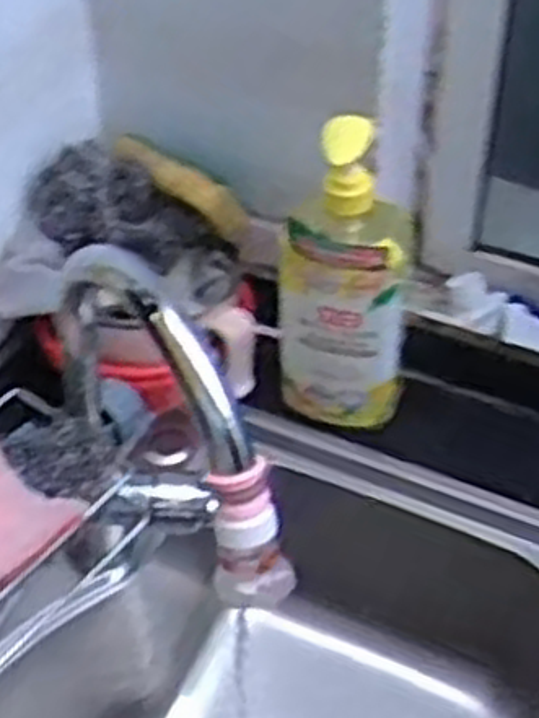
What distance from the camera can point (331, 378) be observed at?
932 mm

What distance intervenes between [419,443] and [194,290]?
226 millimetres

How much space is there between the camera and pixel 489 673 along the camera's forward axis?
0.958 m

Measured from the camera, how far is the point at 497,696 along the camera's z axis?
936 millimetres

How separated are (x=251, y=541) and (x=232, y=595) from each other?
0.029 meters

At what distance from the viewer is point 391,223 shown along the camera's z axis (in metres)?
0.870

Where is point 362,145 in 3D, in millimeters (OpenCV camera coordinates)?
(65, -150, 816)

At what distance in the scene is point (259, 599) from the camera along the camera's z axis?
58.4 cm

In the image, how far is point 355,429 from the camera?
96.7 centimetres

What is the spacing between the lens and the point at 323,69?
0.898m

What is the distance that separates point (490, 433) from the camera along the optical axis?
37.74 inches

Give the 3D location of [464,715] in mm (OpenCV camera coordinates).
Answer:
(154, 282, 930)

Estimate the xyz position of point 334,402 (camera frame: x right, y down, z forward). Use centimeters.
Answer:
(5.3, 3.6, 94.9)

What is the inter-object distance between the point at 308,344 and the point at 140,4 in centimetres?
29.0

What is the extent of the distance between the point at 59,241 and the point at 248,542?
0.422 metres

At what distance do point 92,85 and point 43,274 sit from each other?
7.10 inches

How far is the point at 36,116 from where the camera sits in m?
0.899
